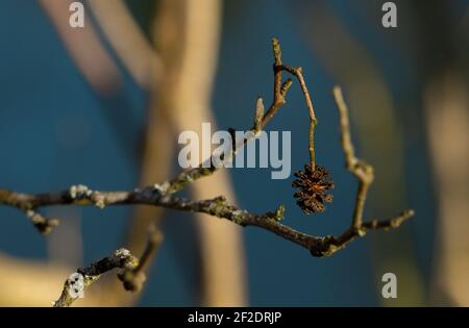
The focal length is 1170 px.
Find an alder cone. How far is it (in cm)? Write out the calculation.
Location: (313, 188)
Edges: (310, 164), (313, 212)
Size in the image = sqrt((313 - 310)**2 + (212 - 164)**2) = 48 px
Real size ~ 1.7 cm
Distance = focal length * real size / size in the image = 1170 * 1.7 / 48 = 41.4 cm
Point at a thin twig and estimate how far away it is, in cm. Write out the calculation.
Location: (353, 161)
Edges: (338, 86), (361, 227)
Size in the image = sqrt((361 - 338)**2 + (227 - 86)**2) = 143 px
Real size ~ 3.7 cm
Distance = focal length * real size / size in the image = 1170 * 3.7 / 143 = 30.3 cm
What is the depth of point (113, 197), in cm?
34.0
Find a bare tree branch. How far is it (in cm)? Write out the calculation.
Location: (110, 263)
Edges: (53, 305), (162, 240)
Size in the image = sqrt((162 - 53)**2 + (305 - 240)**2) = 127 px
Real size ~ 3.8 cm
Distance = focal length * real size / size in the image = 1170 * 3.8 / 127 = 35.0 cm
